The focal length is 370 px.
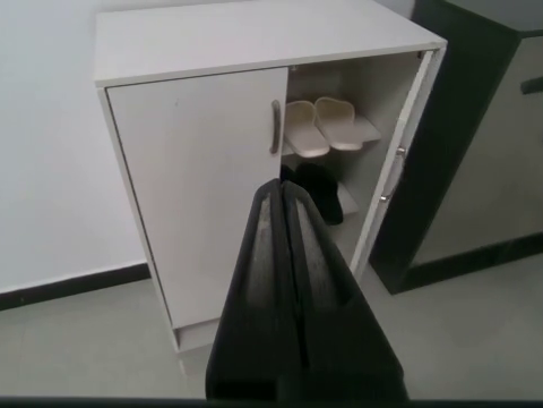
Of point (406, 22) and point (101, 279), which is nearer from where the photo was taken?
point (406, 22)

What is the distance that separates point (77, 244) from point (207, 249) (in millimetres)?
536

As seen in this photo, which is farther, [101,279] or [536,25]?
[101,279]

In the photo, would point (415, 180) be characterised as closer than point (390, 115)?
No

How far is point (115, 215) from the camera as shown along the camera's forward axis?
107.3 cm

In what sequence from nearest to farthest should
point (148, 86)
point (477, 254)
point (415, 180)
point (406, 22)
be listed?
1. point (148, 86)
2. point (406, 22)
3. point (415, 180)
4. point (477, 254)

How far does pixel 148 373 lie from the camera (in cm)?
108.7

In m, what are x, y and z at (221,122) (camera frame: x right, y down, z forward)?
(-0.085, -0.134, 0.608)

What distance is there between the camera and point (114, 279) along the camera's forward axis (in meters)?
1.25

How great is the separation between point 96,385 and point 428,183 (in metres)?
1.11

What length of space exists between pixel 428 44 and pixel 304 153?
295 millimetres

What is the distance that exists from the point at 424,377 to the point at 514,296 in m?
0.51

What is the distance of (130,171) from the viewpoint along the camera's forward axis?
1.979 feet

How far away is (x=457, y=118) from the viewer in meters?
0.87

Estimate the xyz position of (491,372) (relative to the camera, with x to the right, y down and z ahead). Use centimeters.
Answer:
(69.2, 53.0, 117.9)

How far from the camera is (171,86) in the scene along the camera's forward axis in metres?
0.54

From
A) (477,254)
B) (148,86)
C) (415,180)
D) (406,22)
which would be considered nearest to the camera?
(148,86)

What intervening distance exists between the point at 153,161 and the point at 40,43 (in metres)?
0.39

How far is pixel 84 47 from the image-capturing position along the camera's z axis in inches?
29.32

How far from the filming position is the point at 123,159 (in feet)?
1.89

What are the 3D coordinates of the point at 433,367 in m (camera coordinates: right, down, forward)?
(0.511, 0.517, 1.174)

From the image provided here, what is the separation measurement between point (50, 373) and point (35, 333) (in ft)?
0.49

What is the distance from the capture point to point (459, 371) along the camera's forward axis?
1173 millimetres
